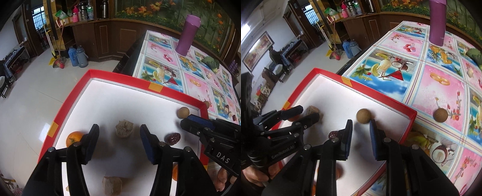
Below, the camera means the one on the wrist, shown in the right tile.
By my estimate, the brown ball near (364, 116) is 4.9 inches from the camera.
By my estimate, point (384, 139) is 3.0 inches from the camera.
By my estimate, point (376, 105) is 5.6 inches from the camera.
By my estimate, point (419, 76) is 6.4 inches from the camera.
By my estimate, point (372, 131) is 3.7 inches from the camera.
